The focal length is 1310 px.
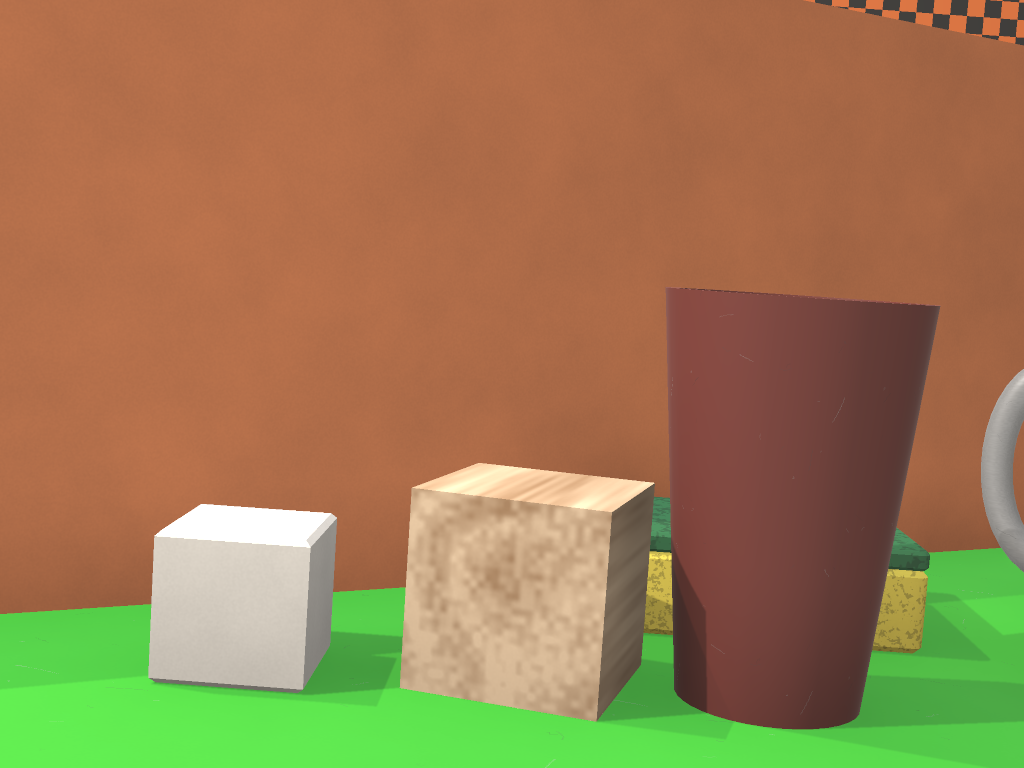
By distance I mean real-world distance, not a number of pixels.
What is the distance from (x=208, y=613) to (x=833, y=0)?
9.269 feet

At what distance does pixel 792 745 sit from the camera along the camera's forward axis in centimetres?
31.9

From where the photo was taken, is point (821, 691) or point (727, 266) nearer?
point (821, 691)

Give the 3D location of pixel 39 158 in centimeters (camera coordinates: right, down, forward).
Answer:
(-13.5, -6.5, 37.6)

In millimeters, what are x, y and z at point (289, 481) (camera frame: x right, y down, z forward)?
(-72, 31, 423)

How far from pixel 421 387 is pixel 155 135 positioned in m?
0.118

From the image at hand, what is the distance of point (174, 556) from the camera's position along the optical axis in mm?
329

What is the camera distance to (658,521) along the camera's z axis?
1.395 feet

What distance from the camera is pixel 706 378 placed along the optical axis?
326 millimetres

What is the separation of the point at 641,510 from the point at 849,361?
7.4cm

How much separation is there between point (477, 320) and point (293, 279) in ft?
0.221

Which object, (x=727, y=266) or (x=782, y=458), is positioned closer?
(x=782, y=458)

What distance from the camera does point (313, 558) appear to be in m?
0.333

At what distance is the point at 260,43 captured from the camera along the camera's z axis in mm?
403

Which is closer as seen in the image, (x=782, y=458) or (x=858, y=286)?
(x=782, y=458)

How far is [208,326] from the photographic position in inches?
15.95

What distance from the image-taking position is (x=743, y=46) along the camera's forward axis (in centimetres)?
49.2
